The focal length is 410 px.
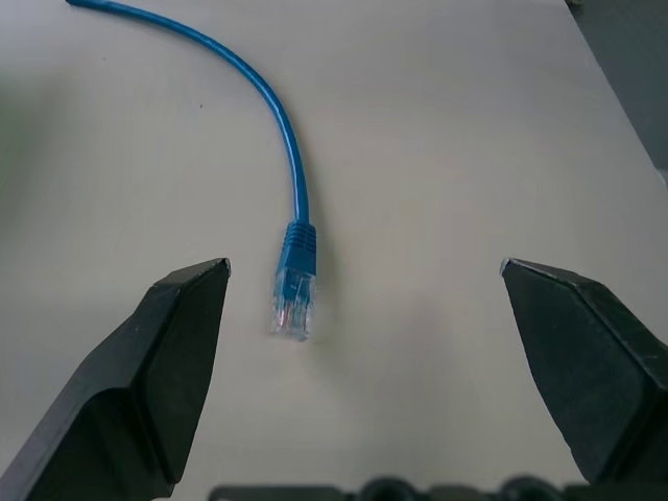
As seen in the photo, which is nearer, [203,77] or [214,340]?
[214,340]

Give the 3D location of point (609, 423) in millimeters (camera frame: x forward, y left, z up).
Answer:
(66, -45, -28)

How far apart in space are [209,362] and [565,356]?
70 mm

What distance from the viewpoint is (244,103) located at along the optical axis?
17.7cm

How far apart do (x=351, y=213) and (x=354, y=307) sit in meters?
0.04

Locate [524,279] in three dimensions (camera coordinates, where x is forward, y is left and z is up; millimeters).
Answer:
(94, -44, -6)

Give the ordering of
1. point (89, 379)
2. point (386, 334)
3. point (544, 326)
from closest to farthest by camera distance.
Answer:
1. point (89, 379)
2. point (544, 326)
3. point (386, 334)

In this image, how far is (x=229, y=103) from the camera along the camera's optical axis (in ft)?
0.58

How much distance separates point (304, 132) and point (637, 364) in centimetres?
14.1

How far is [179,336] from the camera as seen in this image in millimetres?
71

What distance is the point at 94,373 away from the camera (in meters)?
0.06

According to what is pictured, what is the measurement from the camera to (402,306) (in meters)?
0.13

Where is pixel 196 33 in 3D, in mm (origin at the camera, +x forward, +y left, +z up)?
(196, 66, 105)

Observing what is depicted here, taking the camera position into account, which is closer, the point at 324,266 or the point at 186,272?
the point at 186,272

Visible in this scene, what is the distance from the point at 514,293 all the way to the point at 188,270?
0.08m

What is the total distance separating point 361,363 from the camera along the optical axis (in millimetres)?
122

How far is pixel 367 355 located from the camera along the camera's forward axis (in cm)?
12.4

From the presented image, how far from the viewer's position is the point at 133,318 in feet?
0.23

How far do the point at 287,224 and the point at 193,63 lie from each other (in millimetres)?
101

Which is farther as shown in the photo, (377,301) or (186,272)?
(377,301)

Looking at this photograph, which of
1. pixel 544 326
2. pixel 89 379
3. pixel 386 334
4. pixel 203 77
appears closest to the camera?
pixel 89 379

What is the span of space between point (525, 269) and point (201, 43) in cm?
18.1

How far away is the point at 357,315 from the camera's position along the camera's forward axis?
131mm
